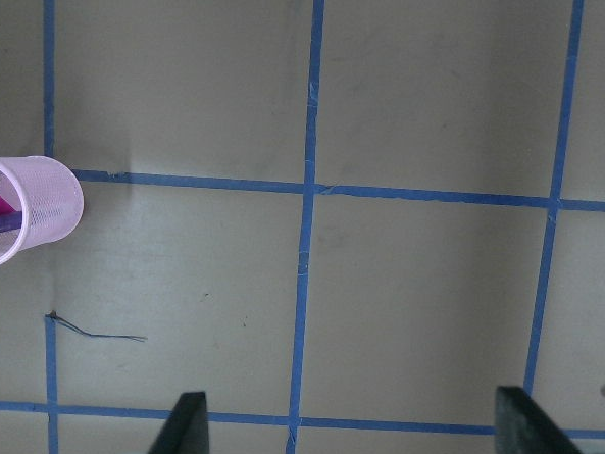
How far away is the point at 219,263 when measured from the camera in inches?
18.32

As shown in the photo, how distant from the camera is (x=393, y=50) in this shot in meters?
0.434

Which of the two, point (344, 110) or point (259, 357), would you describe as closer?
point (344, 110)

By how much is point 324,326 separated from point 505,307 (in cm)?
18.2

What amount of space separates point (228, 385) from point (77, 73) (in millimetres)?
332

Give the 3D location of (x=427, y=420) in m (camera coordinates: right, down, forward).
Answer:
(0.130, 0.201, 0.489)

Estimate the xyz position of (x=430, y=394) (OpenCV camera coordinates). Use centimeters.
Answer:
(13.1, 17.2, 48.4)

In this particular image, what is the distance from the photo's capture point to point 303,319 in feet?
1.553

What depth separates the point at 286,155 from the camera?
449mm

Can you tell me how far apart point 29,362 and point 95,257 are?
132 mm

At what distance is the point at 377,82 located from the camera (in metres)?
0.438

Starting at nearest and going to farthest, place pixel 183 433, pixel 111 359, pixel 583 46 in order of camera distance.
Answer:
pixel 183 433
pixel 583 46
pixel 111 359

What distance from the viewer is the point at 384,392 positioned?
0.484 m

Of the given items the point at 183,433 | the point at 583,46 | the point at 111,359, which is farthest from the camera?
the point at 111,359

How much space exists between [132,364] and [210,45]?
32.1 centimetres

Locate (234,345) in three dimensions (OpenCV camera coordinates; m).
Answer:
(-0.069, 0.119, 0.478)

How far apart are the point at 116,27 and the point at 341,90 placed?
0.693 ft

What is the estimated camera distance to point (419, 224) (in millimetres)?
458

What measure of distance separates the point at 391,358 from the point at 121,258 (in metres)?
0.285

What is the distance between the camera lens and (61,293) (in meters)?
0.472

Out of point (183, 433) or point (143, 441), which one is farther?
point (143, 441)

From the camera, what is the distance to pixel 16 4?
0.431 metres

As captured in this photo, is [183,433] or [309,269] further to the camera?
[309,269]
